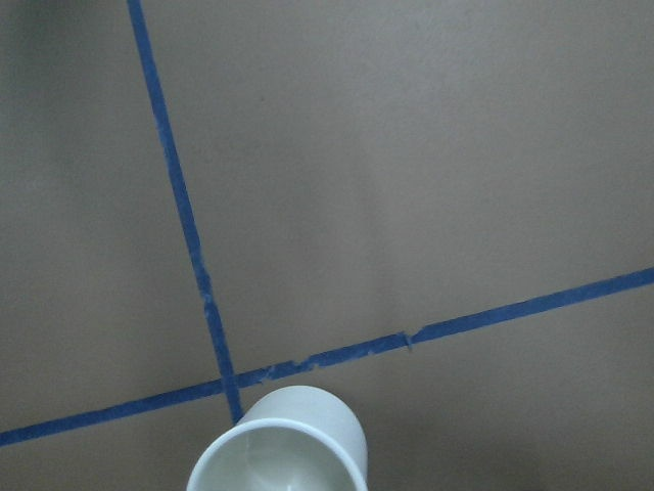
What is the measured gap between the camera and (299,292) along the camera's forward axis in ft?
1.066

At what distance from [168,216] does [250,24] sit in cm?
14.8

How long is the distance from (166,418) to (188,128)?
0.673 feet

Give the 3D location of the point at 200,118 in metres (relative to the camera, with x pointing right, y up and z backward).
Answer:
(-0.091, 0.089, -0.336)

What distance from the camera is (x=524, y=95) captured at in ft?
1.035

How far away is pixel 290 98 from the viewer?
0.330 metres

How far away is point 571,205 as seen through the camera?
310 millimetres

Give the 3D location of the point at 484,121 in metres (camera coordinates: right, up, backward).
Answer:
(0.105, 0.082, -0.317)

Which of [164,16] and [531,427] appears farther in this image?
[164,16]

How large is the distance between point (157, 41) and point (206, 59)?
40 millimetres

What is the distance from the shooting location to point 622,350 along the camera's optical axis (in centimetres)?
30.3

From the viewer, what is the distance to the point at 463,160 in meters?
0.318

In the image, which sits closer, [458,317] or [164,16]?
[458,317]

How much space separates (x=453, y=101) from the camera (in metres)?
0.320

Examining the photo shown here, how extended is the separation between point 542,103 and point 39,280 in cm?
37.3

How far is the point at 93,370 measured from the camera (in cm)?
33.6

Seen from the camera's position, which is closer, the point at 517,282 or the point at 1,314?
the point at 517,282

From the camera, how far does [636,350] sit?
30.3 cm

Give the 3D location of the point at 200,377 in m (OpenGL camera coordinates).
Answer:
(-0.089, -0.093, -0.329)

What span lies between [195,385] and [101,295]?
9.3cm

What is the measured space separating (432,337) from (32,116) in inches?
12.98
